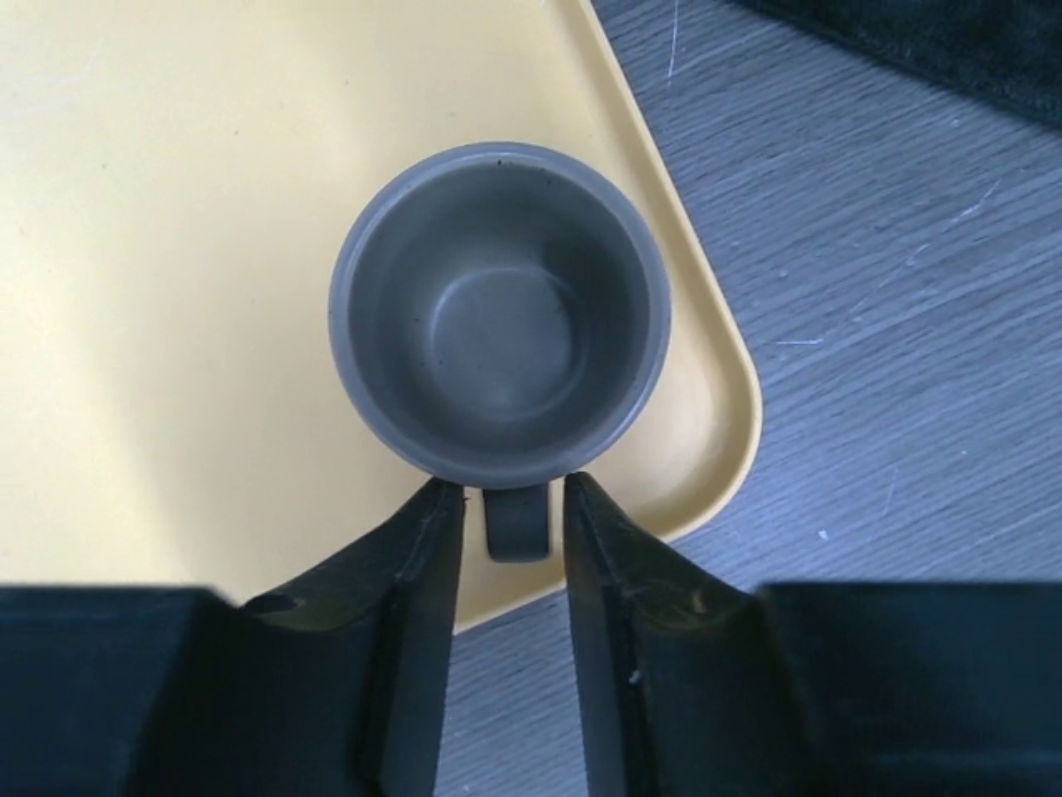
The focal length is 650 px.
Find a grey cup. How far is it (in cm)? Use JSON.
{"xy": [500, 308], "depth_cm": 15.2}
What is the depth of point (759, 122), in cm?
18.2
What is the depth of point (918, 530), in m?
0.178
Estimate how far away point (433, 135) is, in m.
0.180
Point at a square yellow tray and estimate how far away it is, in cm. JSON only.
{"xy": [196, 148], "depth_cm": 18.1}
